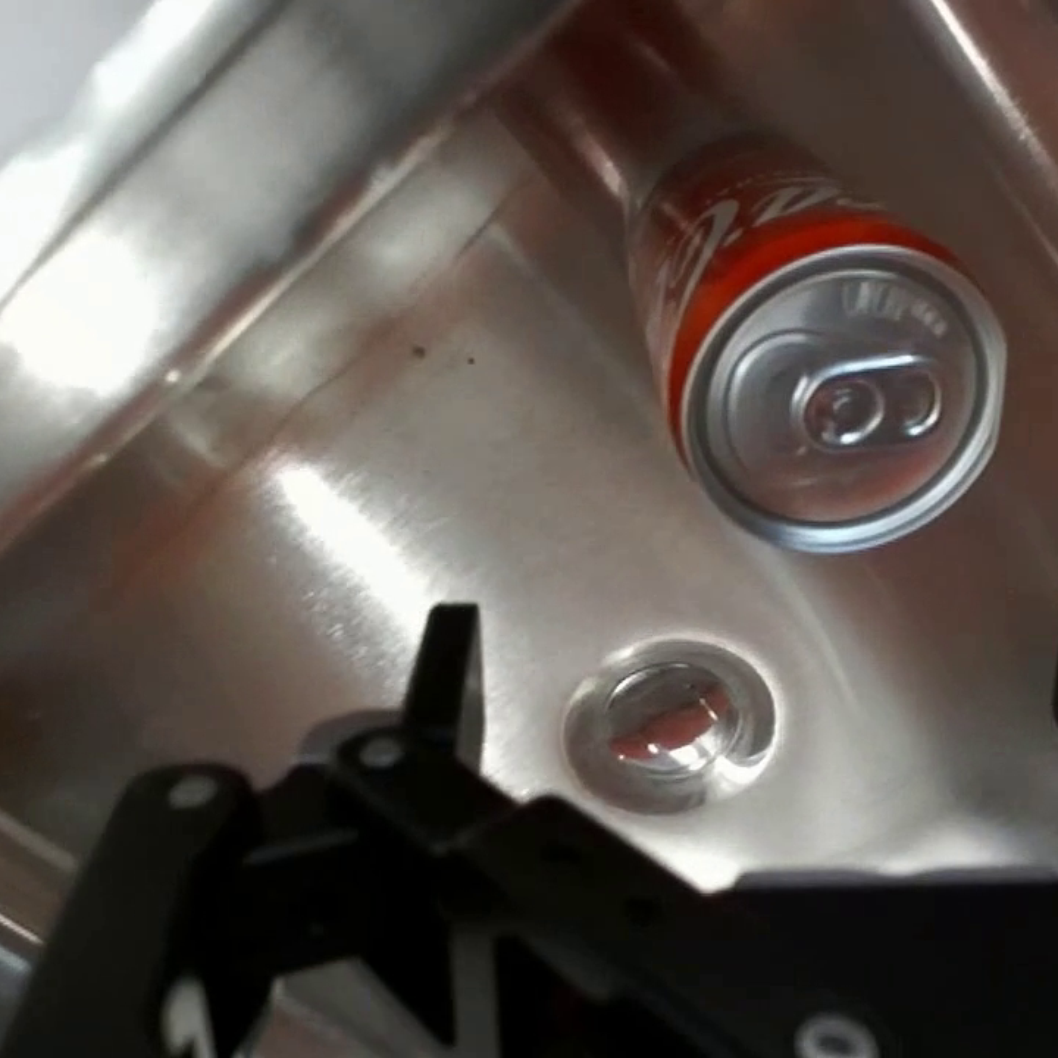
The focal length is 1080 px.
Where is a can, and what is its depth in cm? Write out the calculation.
Position in the image: (823, 332)
Endpoints: (706, 491), (893, 216)
Size in the image = sqrt((893 - 706)^2 + (491 - 216)^2) = 333 px
True size: about 5.3 cm
Distance from the camera = focal length * true size / size in the image = 1080 * 5.3 / 333 = 17.2 cm
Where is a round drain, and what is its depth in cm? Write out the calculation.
Position in the image: (672, 714)
Endpoints: (565, 727), (773, 727)
Size in the image = 773 - 565 = 208 px
True size: about 6.5 cm
Distance from the camera = focal length * true size / size in the image = 1080 * 6.5 / 208 = 33.8 cm
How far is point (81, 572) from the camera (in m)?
0.29
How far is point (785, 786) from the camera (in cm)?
34.8
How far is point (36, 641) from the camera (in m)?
0.30
